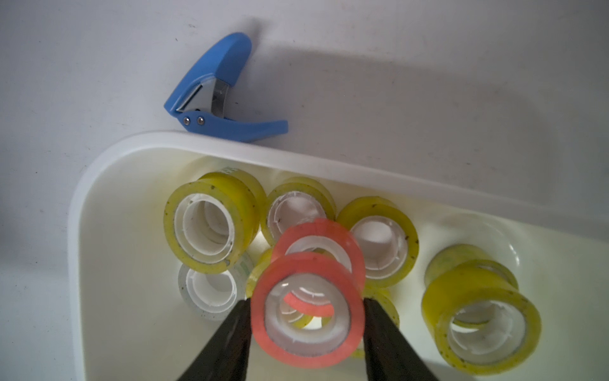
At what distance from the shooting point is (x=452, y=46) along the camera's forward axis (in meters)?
0.118

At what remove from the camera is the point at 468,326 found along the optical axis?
0.116 meters

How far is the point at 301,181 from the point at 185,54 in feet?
0.350

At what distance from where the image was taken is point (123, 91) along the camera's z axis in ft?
0.479

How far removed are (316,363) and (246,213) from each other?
74 millimetres

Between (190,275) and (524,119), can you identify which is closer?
(524,119)

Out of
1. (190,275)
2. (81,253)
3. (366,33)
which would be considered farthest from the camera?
(190,275)

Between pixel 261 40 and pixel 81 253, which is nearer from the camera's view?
pixel 81 253

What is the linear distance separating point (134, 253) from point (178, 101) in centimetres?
9.1

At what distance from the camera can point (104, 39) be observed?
0.141 meters

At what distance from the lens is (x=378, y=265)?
0.129 meters

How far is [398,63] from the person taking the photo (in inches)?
4.85

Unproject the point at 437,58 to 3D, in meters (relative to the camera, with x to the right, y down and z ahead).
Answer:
(0.075, -0.068, 0.120)

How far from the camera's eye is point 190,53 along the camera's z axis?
136mm

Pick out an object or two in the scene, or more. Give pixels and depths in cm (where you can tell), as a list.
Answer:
- clear roll [211,290]
- pink tape roll [306,263]: 8.3 cm
- storage box [329,163]

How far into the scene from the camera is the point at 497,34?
0.115 meters

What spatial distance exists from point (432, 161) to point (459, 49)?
0.058 meters

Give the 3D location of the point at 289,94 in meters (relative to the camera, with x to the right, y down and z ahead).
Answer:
(-0.009, -0.054, 0.133)
